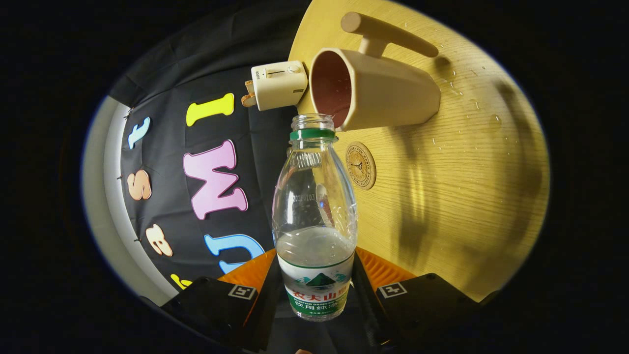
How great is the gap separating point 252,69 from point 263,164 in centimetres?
43.7

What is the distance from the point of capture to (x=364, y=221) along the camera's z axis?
31.9cm

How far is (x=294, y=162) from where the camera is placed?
98 mm

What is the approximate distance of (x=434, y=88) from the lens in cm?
9.7

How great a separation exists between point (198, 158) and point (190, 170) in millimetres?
79

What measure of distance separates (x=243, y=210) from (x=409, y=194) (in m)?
0.625

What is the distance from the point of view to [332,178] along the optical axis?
0.096 metres

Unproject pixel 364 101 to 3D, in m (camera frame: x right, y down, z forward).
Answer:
(0.030, -0.062, 0.090)

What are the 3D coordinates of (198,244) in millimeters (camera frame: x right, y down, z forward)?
(-586, 338, 567)

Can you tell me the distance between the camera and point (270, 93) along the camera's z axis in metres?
0.361

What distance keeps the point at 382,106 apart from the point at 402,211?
0.176 meters

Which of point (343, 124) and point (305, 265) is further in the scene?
point (343, 124)

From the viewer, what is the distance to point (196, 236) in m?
0.566

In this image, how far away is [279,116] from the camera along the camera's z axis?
66.6 centimetres

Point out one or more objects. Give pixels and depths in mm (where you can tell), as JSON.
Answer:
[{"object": "bottle", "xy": [314, 216], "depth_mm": 92}, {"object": "dial", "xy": [293, 70], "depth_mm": 331}, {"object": "table", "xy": [467, 196]}, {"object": "cup", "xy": [379, 89], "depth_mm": 86}, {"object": "small round coaster", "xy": [361, 165], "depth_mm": 280}]

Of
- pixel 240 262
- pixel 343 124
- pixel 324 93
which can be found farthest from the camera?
pixel 240 262

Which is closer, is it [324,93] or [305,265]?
[305,265]

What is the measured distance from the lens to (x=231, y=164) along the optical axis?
2.016ft
